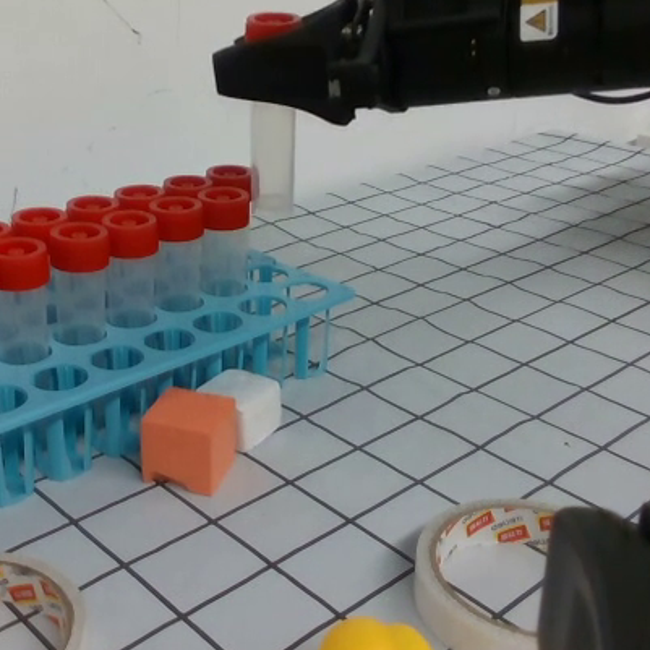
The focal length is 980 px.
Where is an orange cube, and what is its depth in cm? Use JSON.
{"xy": [190, 431], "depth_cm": 46.7}
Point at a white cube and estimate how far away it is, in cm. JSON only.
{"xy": [258, 394], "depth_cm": 51.0}
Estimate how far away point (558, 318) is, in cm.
67.4
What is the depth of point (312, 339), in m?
0.591
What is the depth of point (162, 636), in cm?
39.1
